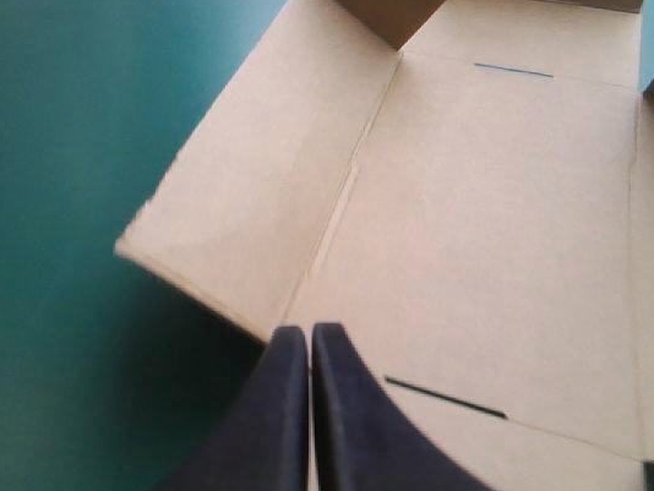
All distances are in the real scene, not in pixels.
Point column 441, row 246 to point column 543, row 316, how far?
About 64 mm.

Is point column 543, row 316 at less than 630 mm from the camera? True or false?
true

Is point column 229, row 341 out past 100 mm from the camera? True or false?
true

